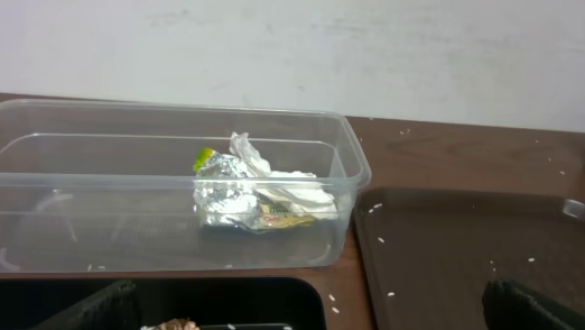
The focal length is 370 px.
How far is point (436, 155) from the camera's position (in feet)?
1.710

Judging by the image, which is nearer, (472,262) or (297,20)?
(472,262)

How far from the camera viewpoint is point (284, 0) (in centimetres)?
53.3

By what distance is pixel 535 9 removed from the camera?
1.750 ft

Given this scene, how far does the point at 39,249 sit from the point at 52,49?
1.335 ft

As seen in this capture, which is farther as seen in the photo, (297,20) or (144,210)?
(297,20)

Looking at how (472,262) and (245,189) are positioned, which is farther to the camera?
(472,262)

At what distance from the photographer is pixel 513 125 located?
633mm

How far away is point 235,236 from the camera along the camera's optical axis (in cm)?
30.4

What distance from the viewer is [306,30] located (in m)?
0.555

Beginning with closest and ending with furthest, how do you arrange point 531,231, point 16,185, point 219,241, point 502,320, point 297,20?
1. point 502,320
2. point 16,185
3. point 219,241
4. point 531,231
5. point 297,20

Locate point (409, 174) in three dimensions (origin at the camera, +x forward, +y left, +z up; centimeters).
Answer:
(46.9, -15.4, -1.3)

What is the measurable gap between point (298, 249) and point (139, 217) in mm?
130

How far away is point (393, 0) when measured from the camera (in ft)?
1.741

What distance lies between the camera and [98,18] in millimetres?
549

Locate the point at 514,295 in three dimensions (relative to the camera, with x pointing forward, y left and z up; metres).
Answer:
(0.080, -0.051, -0.030)

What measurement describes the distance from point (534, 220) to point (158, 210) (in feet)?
1.301

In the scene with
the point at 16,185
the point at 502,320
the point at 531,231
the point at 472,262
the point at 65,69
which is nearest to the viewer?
the point at 502,320

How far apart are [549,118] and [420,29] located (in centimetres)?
30.3

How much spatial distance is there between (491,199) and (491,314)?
378 mm

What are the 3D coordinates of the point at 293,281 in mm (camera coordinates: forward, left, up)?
(256, -1, -82)

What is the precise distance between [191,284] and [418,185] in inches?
12.02

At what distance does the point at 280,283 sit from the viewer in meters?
0.257
